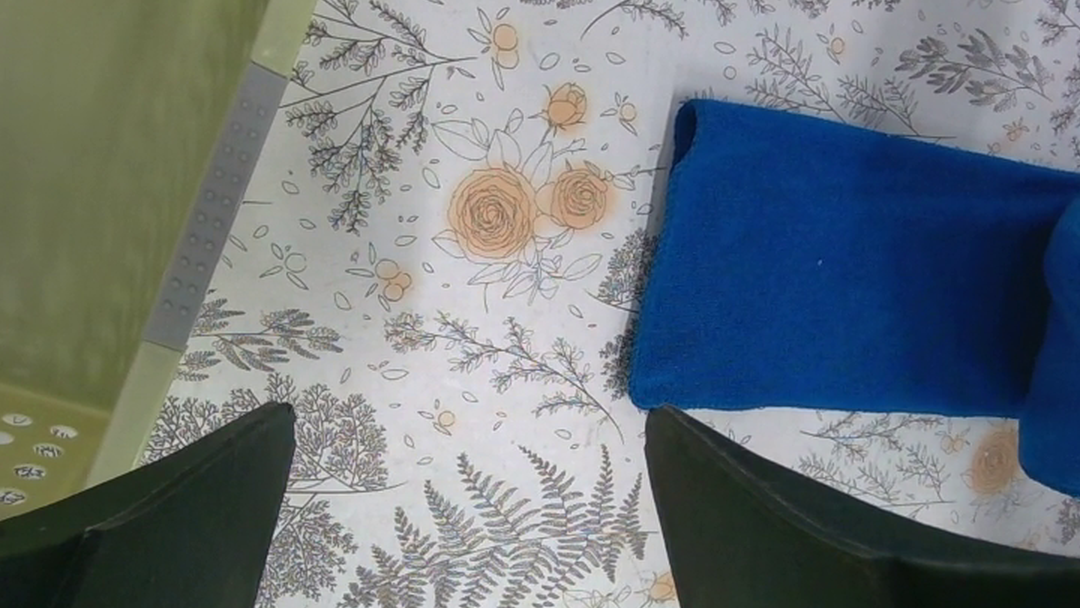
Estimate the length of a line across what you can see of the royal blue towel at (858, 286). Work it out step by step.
Physical size ~ 14.1 cm
Endpoints: (835, 408), (887, 135)
Apparent size = sqrt((887 - 835)**2 + (408 - 135)**2) = 278 px
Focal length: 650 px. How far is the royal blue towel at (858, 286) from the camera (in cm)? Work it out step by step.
Depth = focal length * physical size / apparent size = 650 * 14.1 / 278 = 33.0 cm
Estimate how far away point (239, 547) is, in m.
0.115
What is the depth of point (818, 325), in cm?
33.0
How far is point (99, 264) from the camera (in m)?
0.236
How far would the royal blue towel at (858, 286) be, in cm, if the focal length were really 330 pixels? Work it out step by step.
Depth = focal length * physical size / apparent size = 330 * 14.1 / 278 = 16.7 cm
